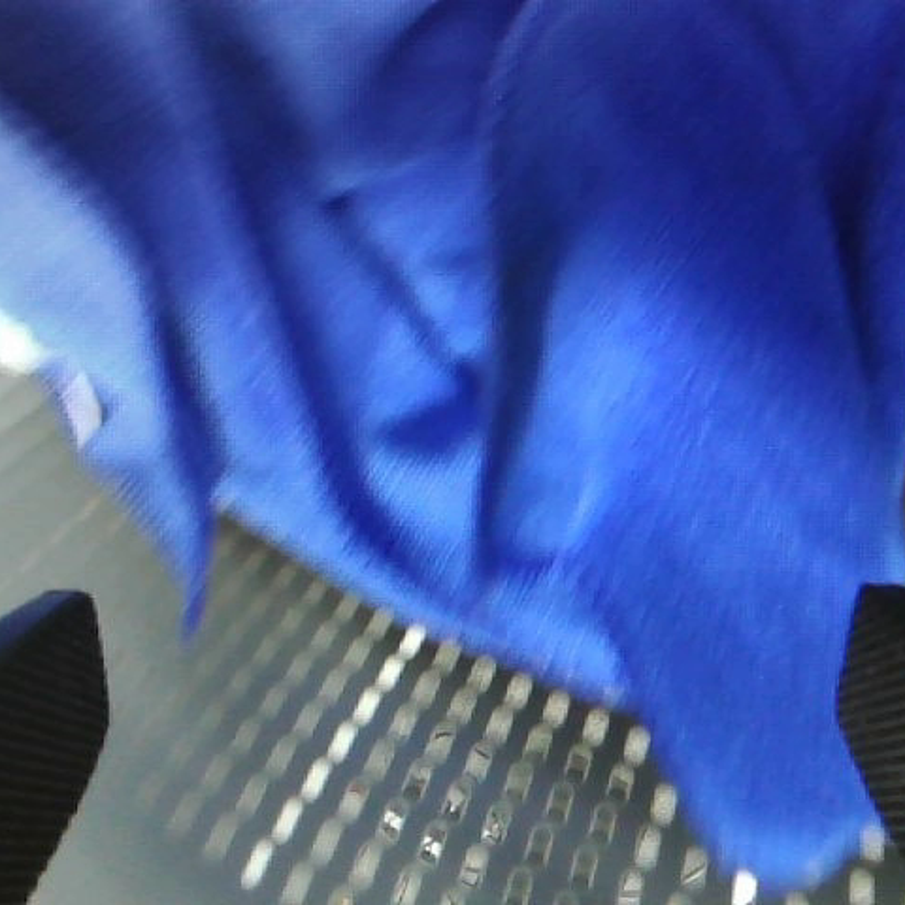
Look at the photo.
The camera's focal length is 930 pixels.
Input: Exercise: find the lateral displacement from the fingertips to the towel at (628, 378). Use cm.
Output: 2.8 cm right
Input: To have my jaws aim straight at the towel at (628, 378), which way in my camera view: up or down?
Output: up
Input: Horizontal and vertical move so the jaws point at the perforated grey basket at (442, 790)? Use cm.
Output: 0.6 cm left and 8.8 cm down
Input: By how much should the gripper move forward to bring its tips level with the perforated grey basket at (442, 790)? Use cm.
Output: 7.1 cm
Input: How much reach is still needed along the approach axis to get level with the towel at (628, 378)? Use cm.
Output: 5.0 cm
